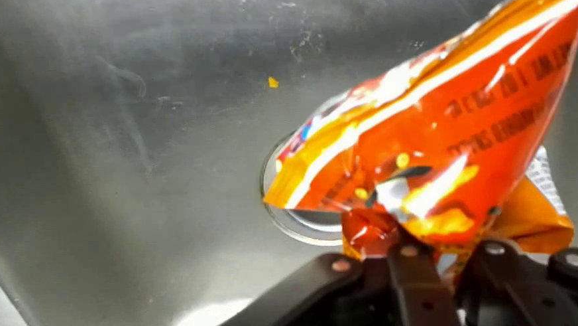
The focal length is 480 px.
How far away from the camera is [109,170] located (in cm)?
38.0

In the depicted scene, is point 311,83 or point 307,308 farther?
point 311,83

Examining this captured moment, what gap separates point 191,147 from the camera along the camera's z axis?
1.229 feet

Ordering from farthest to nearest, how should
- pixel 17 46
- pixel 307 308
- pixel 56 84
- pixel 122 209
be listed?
pixel 122 209, pixel 56 84, pixel 17 46, pixel 307 308

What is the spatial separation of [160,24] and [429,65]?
25.0 cm

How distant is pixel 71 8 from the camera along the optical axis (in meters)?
0.324

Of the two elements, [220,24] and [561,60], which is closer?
[561,60]

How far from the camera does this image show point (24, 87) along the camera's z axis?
0.317 metres

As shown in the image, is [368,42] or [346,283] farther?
[368,42]

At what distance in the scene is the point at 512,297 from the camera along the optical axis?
0.095m

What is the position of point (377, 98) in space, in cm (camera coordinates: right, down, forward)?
(2.3, -1.7, 12.6)

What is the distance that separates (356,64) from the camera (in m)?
0.341

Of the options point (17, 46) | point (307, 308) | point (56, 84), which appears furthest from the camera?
point (56, 84)

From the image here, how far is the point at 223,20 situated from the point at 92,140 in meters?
0.133

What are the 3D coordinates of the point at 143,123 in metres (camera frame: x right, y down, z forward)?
(-0.104, -0.029, 0.363)

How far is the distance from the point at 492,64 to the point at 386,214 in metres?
0.049

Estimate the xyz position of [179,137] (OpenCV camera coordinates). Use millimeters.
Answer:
(-80, -19, 370)

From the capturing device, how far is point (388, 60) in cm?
33.9

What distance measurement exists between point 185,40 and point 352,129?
235 mm

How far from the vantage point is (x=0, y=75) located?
298 mm

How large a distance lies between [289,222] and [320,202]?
28.4 cm

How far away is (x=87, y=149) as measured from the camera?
0.370m
